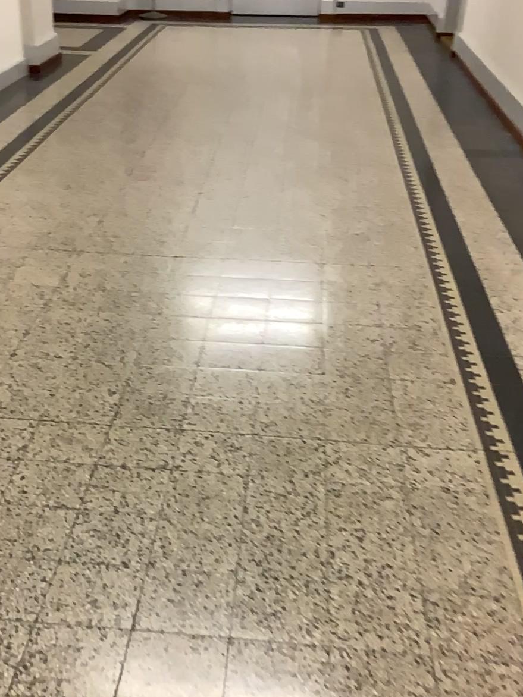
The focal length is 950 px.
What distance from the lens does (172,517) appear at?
89.1 inches

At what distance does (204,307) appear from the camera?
3.40m

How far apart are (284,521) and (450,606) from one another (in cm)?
44

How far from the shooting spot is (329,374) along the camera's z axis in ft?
9.72

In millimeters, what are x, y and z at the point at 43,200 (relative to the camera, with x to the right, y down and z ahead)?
(-1031, -701, 4480)

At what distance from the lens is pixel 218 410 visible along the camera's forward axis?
273 cm

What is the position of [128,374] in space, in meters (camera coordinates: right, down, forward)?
(-0.41, 0.08, 2.91)

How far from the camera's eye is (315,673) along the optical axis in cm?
181

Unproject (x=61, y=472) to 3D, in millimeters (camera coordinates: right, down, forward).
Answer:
(-515, 320, 2410)

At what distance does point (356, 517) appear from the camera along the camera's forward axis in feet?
7.54

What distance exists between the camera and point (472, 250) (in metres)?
4.03

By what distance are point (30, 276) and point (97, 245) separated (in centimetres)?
42

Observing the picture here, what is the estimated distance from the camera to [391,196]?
4.70 meters

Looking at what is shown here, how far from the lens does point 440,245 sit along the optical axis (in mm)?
4085
